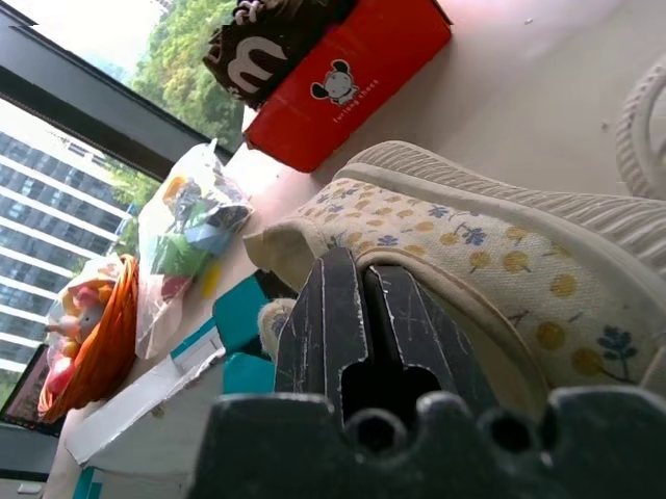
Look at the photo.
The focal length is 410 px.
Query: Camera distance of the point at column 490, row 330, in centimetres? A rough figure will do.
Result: 9 cm
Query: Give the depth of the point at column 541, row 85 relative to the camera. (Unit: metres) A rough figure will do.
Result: 0.26 m
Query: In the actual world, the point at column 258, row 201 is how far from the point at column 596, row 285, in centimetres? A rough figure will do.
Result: 46 cm
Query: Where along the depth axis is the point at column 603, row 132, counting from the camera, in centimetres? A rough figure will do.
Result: 21 cm
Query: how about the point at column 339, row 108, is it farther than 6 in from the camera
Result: yes
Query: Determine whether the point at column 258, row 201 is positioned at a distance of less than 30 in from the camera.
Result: yes
